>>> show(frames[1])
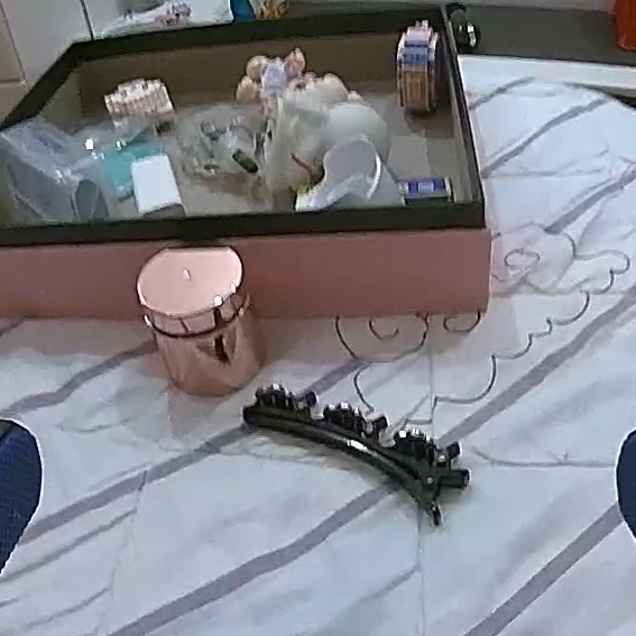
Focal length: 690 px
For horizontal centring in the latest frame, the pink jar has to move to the right.
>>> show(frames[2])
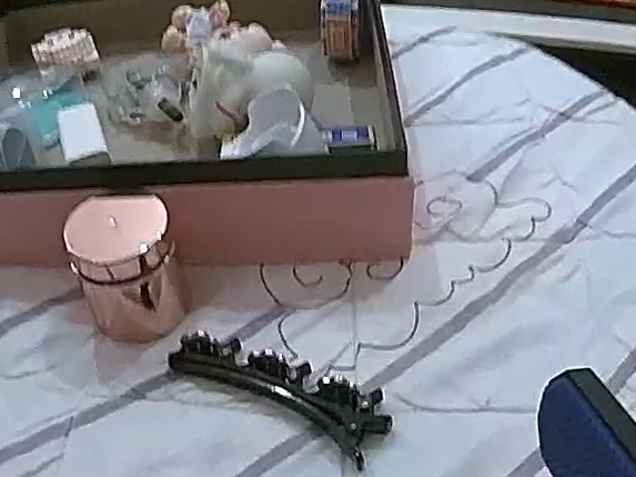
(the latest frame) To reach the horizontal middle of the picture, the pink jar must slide right.
